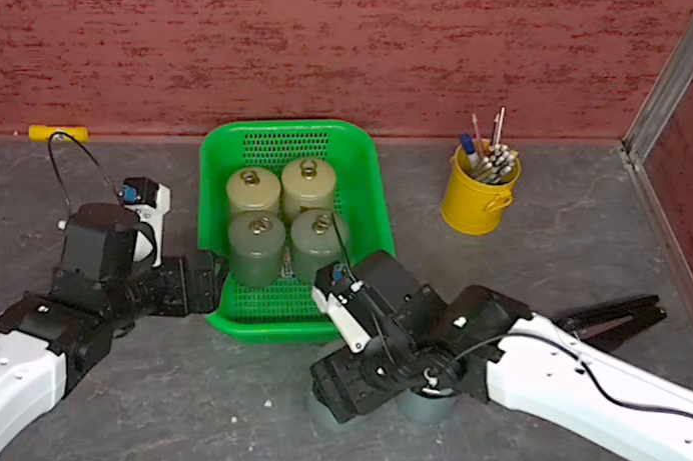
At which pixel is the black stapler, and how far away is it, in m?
(629, 315), 0.998 m
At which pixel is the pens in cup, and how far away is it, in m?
(493, 162), 0.976 m
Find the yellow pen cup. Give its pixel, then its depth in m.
(470, 204), 1.061 m
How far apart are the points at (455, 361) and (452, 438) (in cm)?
39.7
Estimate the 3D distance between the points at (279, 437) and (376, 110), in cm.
57.9
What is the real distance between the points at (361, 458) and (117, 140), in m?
0.670
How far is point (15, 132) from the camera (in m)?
1.263
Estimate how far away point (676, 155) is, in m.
1.172
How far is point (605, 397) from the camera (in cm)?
49.4
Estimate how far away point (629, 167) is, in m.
1.240
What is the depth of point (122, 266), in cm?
66.8
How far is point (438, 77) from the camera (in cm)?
117.1
